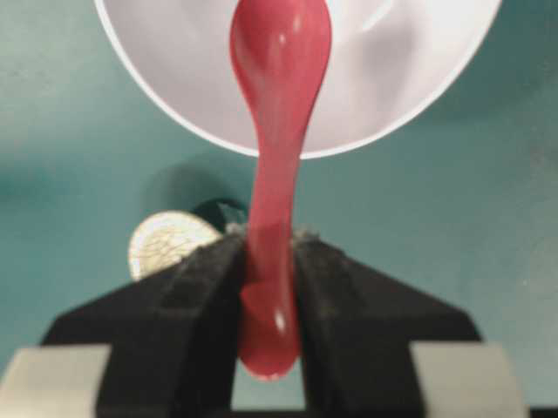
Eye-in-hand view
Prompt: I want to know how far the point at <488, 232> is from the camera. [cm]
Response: Relative to the camera, the point at <488, 232> sits at a depth of 27.5cm.

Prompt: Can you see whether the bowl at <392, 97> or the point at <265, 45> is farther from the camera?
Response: From the camera's viewpoint, the farther of the bowl at <392, 97> and the point at <265, 45> is the bowl at <392, 97>.

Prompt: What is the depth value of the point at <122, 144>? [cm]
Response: The range from the camera to the point at <122, 144> is 31.7cm.

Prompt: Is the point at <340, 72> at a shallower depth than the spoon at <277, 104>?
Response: no

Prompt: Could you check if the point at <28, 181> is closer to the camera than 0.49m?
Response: yes

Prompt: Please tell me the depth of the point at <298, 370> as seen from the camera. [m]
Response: The depth of the point at <298, 370> is 0.338m.

